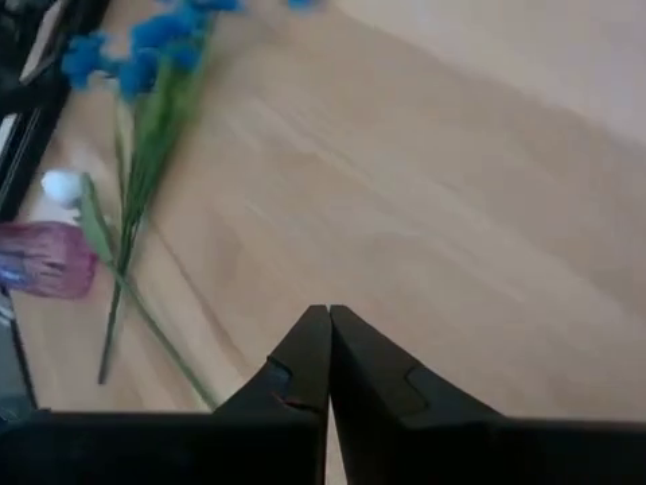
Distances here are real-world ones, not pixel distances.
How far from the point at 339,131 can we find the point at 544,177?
10.3 cm

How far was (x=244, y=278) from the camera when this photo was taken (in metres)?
0.260

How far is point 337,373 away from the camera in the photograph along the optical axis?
8.7 centimetres

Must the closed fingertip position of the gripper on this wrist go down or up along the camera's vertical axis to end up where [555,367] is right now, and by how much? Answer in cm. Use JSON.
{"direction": "down", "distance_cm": 2.7}

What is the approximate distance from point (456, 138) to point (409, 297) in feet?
0.243

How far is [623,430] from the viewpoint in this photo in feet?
0.120

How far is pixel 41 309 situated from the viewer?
1.365ft

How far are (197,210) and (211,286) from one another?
55 millimetres

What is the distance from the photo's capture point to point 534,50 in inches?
7.32

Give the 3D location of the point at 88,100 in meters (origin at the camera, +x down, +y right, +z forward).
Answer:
(-0.145, -0.240, 0.425)

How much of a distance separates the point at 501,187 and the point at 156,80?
9.51 inches

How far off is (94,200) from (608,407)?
37.3 centimetres

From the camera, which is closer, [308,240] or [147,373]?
[308,240]

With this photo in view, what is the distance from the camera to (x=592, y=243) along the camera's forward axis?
0.166 metres

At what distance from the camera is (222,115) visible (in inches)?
11.54

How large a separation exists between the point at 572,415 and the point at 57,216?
0.459 meters

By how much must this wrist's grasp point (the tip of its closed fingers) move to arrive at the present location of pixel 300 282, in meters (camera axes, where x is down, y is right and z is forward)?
(0.002, -0.014, 0.126)

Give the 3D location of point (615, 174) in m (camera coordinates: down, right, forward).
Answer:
(-0.025, 0.105, 0.165)

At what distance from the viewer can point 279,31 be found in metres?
0.273

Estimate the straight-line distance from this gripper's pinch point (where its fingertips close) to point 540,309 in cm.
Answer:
10.2

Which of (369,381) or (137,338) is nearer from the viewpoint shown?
(369,381)

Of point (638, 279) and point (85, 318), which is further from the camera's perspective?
point (85, 318)

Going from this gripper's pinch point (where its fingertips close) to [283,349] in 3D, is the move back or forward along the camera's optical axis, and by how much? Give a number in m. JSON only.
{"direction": "back", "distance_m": 0.032}

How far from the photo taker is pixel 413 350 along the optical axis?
0.645 ft

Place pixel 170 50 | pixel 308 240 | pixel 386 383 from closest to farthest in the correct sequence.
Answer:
pixel 386 383
pixel 308 240
pixel 170 50

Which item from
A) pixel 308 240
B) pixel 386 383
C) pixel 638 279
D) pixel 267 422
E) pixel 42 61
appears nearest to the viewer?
pixel 267 422

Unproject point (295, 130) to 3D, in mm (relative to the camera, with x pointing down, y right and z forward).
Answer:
(-65, -17, 253)
